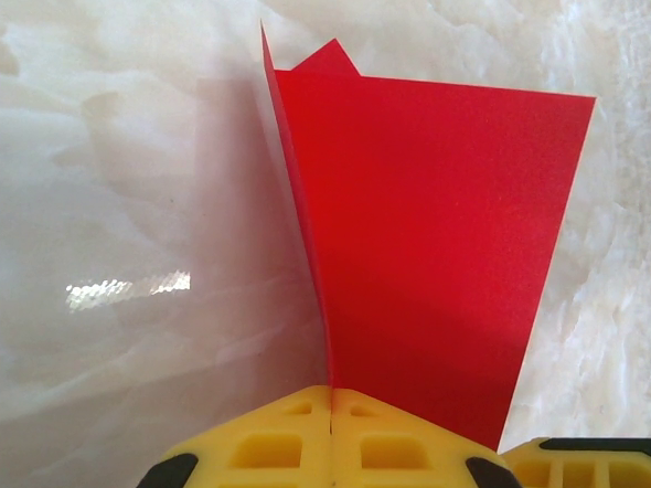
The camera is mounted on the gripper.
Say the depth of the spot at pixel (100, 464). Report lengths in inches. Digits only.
3.5
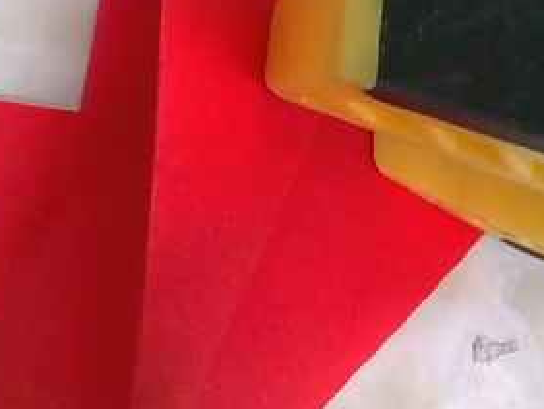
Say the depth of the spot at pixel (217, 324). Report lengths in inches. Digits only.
5.0
